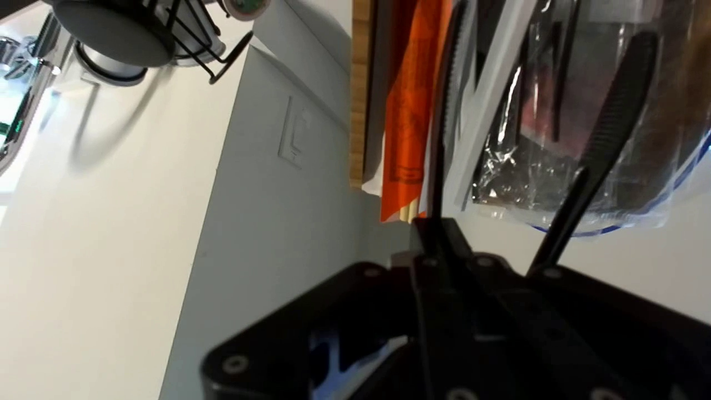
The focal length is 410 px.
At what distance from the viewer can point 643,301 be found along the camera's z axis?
4.23 inches

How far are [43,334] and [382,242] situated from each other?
64.8cm

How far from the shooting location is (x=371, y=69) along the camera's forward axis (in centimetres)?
19.7

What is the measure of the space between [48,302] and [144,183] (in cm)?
27.0

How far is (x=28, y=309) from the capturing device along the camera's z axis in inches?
28.33

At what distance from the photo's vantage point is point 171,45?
263 millimetres

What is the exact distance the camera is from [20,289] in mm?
754

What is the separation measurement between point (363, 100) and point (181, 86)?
1.965 feet

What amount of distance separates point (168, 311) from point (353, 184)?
16.57 inches

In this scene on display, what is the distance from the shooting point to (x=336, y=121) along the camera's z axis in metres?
0.85

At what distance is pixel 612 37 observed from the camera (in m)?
0.19

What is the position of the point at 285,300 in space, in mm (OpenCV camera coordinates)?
(-127, 172, 710)

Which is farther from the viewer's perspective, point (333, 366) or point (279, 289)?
point (279, 289)

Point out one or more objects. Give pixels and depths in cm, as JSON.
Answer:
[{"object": "orange packet", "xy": [411, 100], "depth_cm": 21.0}]

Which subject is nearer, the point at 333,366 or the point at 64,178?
the point at 333,366

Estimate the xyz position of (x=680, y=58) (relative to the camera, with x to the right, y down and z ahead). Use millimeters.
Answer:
(149, -66, 189)

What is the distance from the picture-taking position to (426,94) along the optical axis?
0.21 meters

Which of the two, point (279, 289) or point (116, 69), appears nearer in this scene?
point (116, 69)
